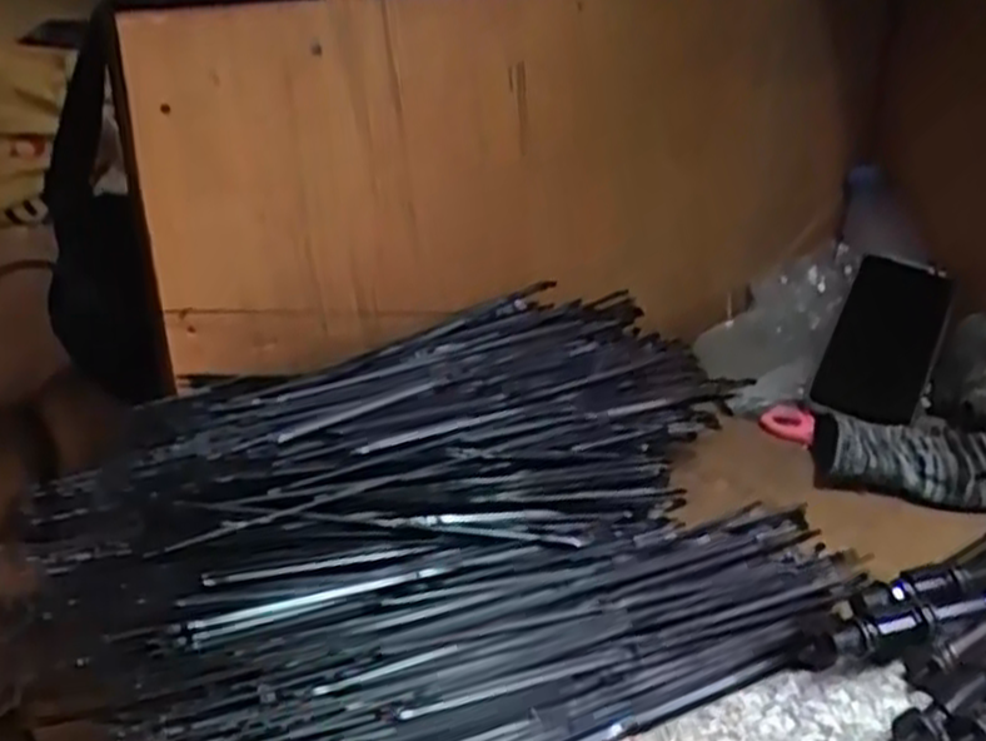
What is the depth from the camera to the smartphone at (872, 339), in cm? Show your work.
Edge pixels: (914, 265), (856, 418)
Physical size across the view ≈ 11.9 cm
Size in pixels = √((914 - 856)² + (418 - 265)²) = 164 px
Focal length ≈ 980 px
Distance from the camera = focal length × physical size / size in pixels = 980 × 11.9 / 164 = 71.1 cm
